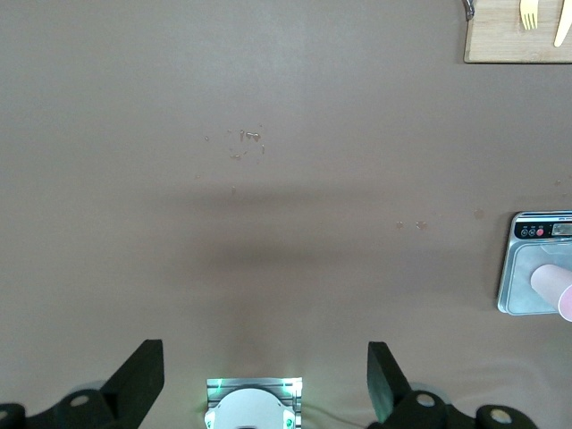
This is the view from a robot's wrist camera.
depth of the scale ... 63.8 centimetres
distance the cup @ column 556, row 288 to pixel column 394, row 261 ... 25.7 centimetres
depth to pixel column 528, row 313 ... 65.2 centimetres
